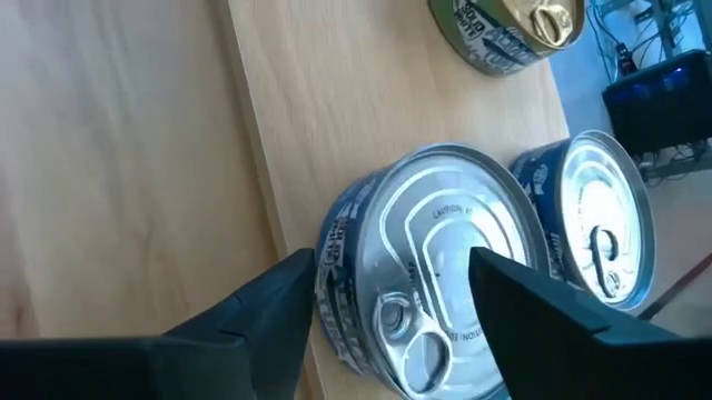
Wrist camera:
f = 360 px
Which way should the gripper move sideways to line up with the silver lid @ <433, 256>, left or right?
right
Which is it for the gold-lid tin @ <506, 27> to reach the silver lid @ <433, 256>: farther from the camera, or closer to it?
closer
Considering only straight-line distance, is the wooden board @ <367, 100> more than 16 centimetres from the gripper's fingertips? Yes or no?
no
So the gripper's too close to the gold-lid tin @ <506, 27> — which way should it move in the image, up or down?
down
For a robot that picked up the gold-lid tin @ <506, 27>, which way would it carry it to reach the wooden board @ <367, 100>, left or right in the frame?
left
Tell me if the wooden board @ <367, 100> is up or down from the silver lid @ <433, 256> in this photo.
up
